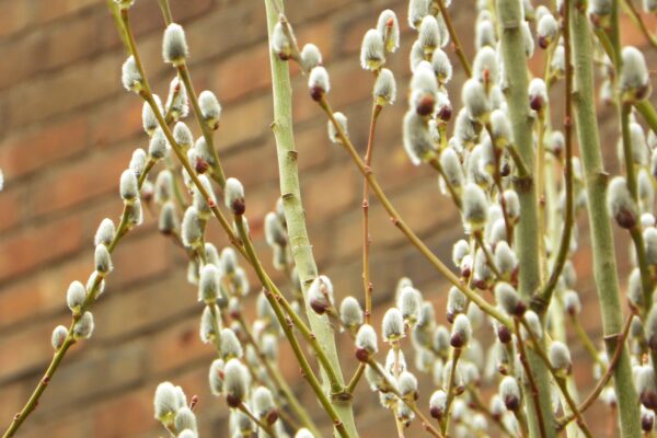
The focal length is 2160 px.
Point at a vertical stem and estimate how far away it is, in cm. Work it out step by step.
Location: (365, 220)
Opposite edges: (365, 321), (376, 104)
Size in pixels = sqrt((376 - 365)^2 + (321 - 104)^2) = 217 px
Real size ≈ 14.6 cm
Distance = focal length * real size / size in pixels = 2160 * 14.6 / 217 = 145.3 cm
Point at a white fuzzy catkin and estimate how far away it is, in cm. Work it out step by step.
Location: (634, 75)
Opposite edges: (631, 46), (636, 99)
Size in pixels = sqrt((636 - 631)^2 + (99 - 46)^2) = 53 px
Real size ≈ 2.9 cm
Distance = focal length * real size / size in pixels = 2160 * 2.9 / 53 = 118.2 cm
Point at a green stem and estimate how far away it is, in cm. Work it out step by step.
Location: (203, 125)
Opposite edges: (182, 64), (222, 187)
Size in pixels = sqrt((222 - 182)^2 + (187 - 64)^2) = 129 px
Real size ≈ 8.6 cm
Distance = focal length * real size / size in pixels = 2160 * 8.6 / 129 = 144.0 cm
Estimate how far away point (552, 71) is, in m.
1.562
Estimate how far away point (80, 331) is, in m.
1.492
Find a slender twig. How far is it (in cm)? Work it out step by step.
Location: (227, 227)
Opposite edges: (122, 13), (338, 391)
Size in pixels = sqrt((338 - 122)^2 + (391 - 13)^2) = 435 px
Real size ≈ 28.4 cm
Distance = focal length * real size / size in pixels = 2160 * 28.4 / 435 = 141.0 cm
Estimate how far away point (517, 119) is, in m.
1.353
